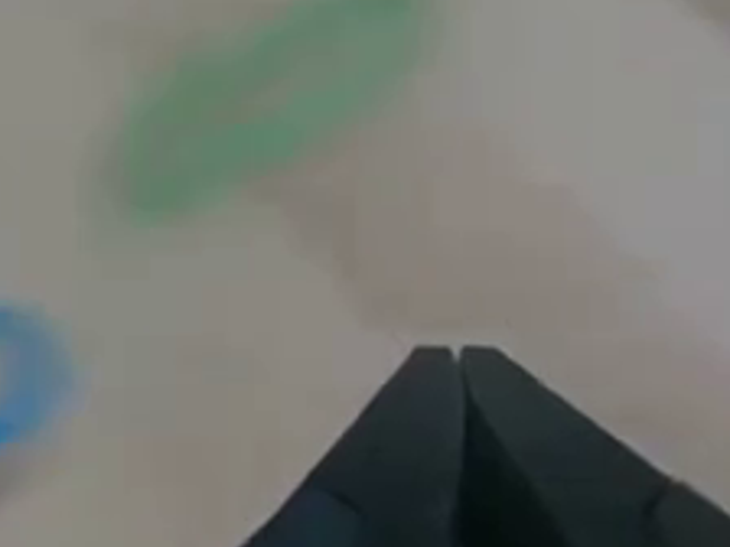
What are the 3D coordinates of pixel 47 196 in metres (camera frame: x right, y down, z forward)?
(-0.073, -0.018, 0.240)

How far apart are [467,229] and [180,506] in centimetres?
8.2

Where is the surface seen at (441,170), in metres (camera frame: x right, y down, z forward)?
(0.016, -0.022, 0.221)

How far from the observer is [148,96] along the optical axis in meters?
0.240

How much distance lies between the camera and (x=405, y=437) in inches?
3.29

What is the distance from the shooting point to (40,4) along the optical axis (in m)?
0.252

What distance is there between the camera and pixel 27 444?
22.8 cm

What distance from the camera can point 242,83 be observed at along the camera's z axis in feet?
0.772

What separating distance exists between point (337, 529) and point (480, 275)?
14.9 centimetres

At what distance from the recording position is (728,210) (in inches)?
8.12

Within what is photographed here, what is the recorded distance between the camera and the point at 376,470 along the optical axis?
0.253 ft

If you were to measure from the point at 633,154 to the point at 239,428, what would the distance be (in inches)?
3.84

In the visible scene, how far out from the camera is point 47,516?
224 millimetres

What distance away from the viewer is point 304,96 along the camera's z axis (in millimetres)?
231

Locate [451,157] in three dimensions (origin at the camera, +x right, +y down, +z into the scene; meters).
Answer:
(0.018, -0.024, 0.221)

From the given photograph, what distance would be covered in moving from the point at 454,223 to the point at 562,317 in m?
0.029

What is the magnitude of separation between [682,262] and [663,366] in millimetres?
21
